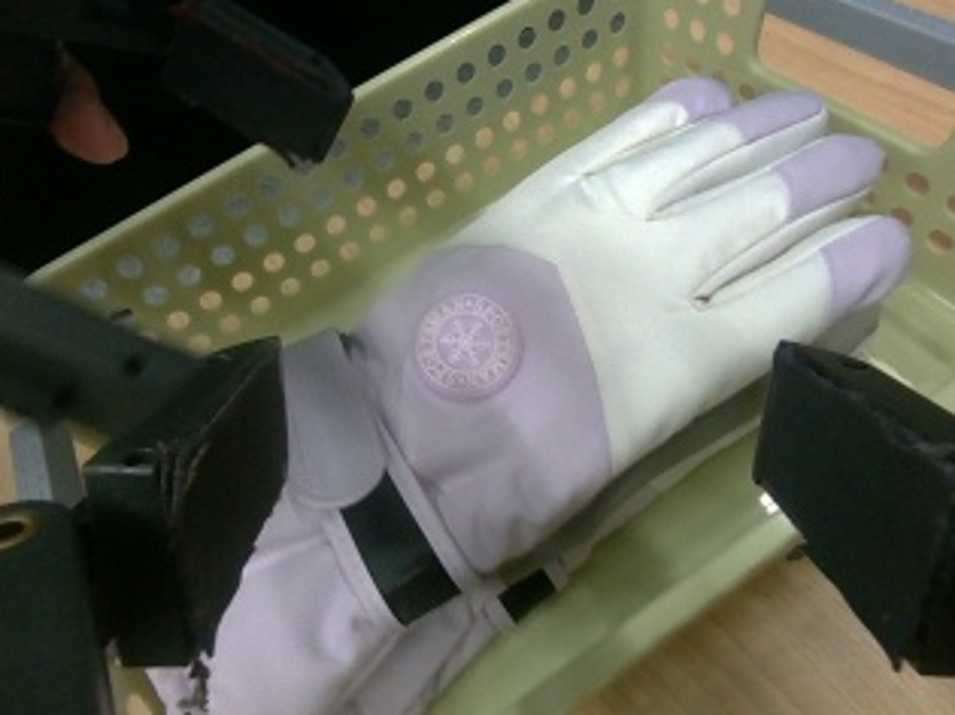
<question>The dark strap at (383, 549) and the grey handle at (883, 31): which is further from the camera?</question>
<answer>Probably the grey handle.</answer>
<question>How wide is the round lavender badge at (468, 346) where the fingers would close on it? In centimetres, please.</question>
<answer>I'd put it at 2.8 centimetres.</answer>
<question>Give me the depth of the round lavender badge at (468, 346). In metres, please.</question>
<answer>Around 0.179 metres.</answer>
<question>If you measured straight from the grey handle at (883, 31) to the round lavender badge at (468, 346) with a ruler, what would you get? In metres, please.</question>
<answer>Somewhere around 0.166 metres.</answer>
